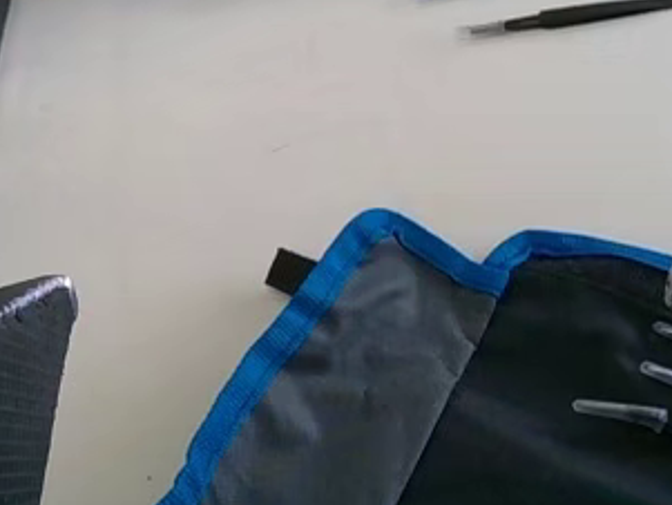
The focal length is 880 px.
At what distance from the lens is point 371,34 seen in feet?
1.331

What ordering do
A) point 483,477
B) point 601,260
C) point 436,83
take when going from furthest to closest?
1. point 436,83
2. point 601,260
3. point 483,477

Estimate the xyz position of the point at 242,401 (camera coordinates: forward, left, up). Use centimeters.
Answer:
(23.6, 2.5, -4.0)

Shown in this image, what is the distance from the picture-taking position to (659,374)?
0.258 meters

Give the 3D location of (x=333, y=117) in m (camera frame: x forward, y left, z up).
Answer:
(0.359, 0.001, 0.055)

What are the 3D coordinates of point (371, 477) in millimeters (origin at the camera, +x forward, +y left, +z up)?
(233, -9, -59)

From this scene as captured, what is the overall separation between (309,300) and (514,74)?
0.568 ft

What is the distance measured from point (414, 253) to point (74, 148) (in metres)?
0.151

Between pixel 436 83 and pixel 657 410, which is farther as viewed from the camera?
pixel 436 83

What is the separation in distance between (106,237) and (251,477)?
12.0 cm

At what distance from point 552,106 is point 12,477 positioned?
0.317m

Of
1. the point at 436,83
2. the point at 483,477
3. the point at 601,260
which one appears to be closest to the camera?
the point at 483,477

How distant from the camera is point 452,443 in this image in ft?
0.799

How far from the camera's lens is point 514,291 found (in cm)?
28.4

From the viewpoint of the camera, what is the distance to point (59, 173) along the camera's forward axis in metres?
0.338

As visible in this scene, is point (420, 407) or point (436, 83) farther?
point (436, 83)

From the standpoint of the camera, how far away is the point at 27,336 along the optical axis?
0.280 ft

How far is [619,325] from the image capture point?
0.887 ft

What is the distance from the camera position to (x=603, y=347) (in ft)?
0.872

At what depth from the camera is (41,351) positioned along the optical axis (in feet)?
0.296

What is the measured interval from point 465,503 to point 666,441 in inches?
2.34

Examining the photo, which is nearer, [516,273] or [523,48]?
[516,273]

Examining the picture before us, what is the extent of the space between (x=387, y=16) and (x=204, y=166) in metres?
0.135
